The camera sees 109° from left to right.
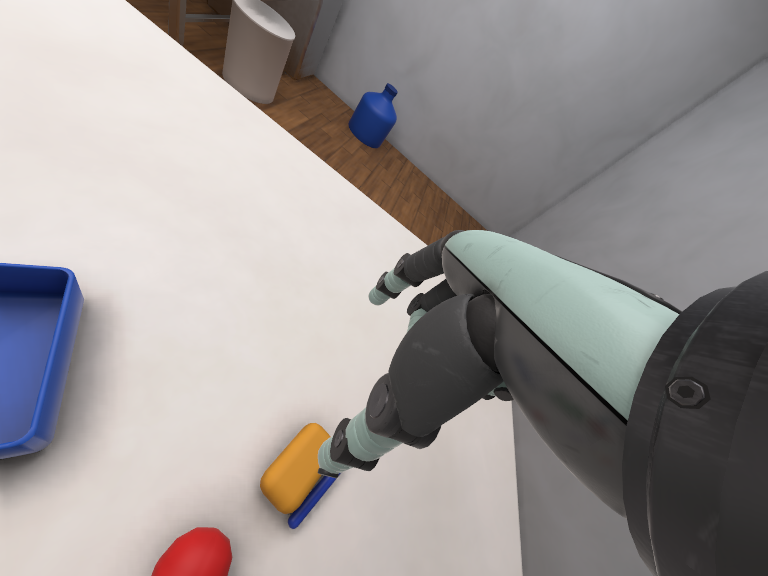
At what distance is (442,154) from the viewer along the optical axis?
8.810 ft

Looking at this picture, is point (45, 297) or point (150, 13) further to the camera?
point (150, 13)

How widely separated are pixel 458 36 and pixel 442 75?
0.834 feet

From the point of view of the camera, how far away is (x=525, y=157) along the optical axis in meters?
2.52

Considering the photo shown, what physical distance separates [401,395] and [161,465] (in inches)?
12.50

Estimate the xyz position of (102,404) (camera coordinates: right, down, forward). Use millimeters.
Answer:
(-271, 112, 264)

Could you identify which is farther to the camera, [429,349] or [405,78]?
[405,78]

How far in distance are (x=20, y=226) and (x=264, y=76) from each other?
193.7 cm

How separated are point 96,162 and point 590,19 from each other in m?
2.86

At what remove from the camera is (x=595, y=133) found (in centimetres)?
227.0

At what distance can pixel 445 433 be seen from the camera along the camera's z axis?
0.48 metres

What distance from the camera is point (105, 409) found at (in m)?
0.26

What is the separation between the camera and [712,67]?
6.134 ft

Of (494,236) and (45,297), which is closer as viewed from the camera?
(494,236)

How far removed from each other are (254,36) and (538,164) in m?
2.38

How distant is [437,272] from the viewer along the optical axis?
5.56 inches

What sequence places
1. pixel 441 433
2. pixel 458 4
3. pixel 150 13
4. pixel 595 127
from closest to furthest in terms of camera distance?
pixel 441 433 < pixel 150 13 < pixel 458 4 < pixel 595 127

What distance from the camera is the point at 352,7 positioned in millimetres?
2143

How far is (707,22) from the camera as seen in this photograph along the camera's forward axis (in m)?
1.75

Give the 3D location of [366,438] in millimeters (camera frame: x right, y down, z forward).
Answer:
(-7, 56, 102)

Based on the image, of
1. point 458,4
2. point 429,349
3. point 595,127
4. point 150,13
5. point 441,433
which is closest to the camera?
point 429,349

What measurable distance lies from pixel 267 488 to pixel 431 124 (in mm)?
2888

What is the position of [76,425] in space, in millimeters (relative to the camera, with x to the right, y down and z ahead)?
(-278, 124, 249)
